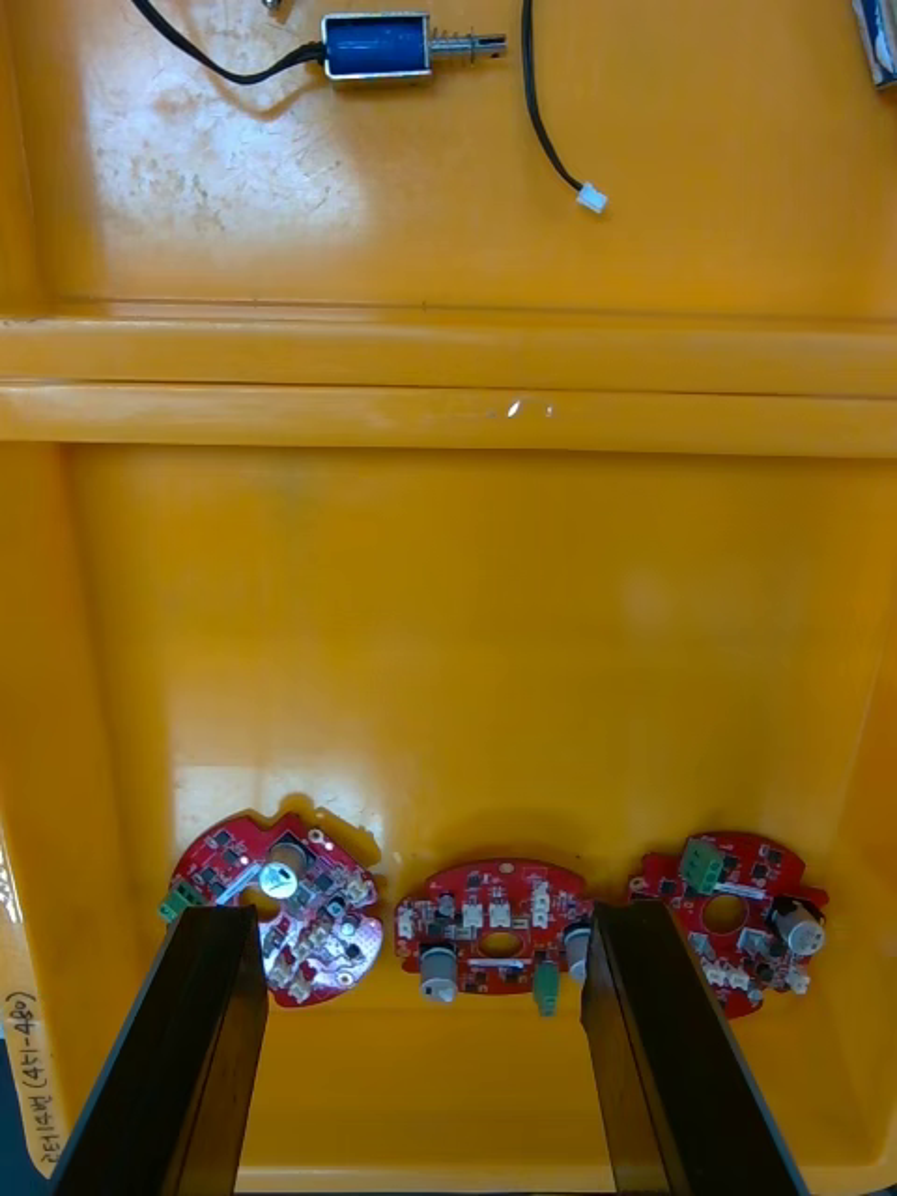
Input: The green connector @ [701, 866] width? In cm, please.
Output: Around 1.7cm across.
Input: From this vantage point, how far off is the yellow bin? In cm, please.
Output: I'd estimate 25.6cm.
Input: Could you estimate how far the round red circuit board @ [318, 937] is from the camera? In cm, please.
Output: 30.6cm or so.
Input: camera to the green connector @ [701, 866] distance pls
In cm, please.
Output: Approximately 30.1cm.
